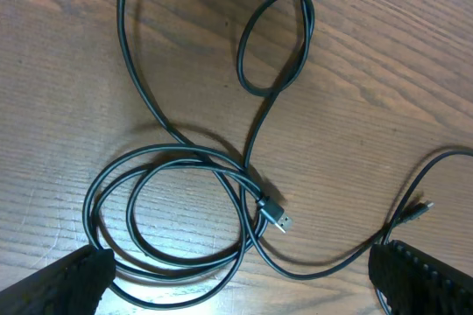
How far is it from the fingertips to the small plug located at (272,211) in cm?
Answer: Distance is 13.9 cm.
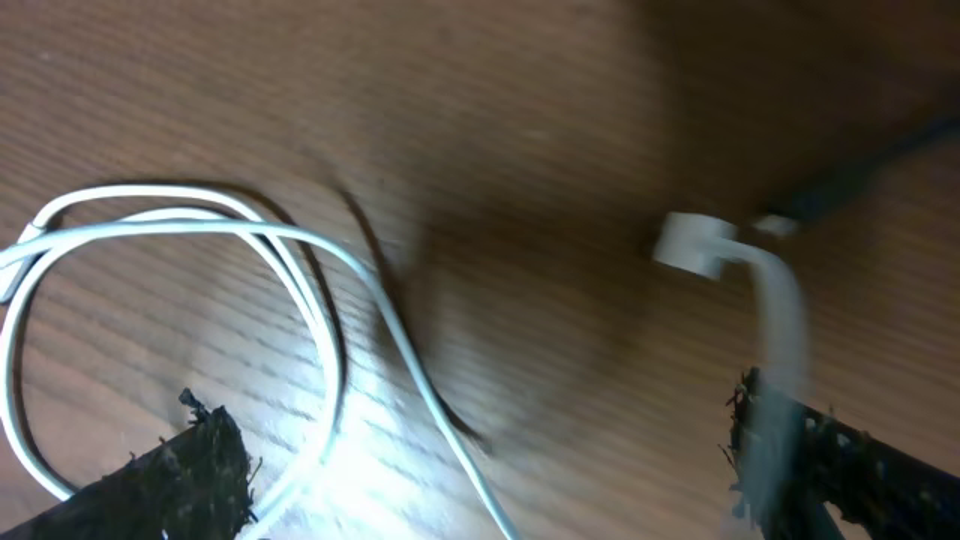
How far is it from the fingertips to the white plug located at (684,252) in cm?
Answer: Distance is 8.5 cm.
